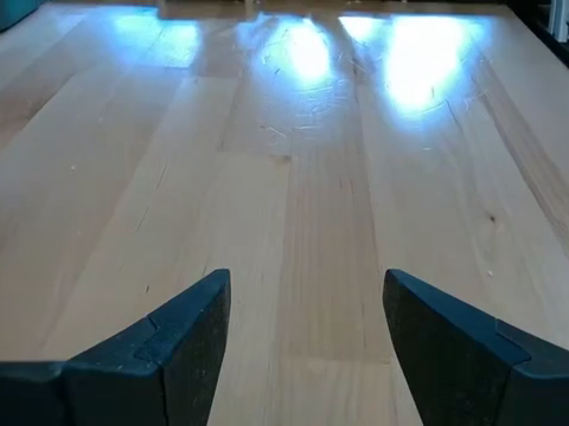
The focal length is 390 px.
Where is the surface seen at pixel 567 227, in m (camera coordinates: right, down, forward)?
(0.148, 0.008, 0.205)

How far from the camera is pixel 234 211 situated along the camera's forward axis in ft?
0.68

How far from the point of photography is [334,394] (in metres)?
0.14

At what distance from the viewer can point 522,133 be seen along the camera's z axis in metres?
0.27

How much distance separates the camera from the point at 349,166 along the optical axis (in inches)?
9.32

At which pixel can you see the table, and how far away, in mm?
(315, 178), 229 mm

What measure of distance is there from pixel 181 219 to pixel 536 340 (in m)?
0.17

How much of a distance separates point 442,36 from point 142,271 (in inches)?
14.37

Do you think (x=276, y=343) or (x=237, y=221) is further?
(x=237, y=221)

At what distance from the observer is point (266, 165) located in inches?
9.27

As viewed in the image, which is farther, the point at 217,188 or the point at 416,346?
the point at 217,188

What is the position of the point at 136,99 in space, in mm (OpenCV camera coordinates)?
(-112, -86, 287)

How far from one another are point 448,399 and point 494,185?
0.610ft

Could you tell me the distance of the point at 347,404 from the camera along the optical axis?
5.50 inches

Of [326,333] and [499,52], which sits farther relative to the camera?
[499,52]

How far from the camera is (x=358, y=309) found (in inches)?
6.59

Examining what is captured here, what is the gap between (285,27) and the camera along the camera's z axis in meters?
0.39

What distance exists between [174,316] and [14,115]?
0.907 ft
